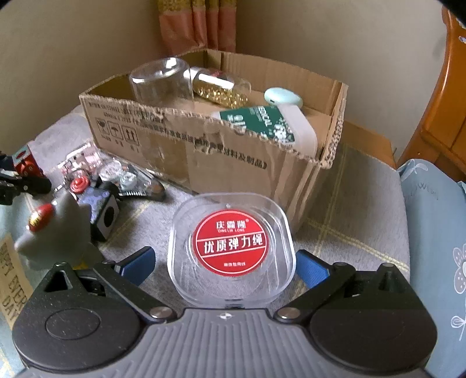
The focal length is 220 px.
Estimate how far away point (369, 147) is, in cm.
26.8
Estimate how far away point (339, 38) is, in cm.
52.3
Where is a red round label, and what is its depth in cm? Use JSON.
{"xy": [231, 253], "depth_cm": 11.8}
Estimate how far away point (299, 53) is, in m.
0.65
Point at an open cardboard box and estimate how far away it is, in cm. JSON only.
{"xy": [227, 157], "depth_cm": 14.0}
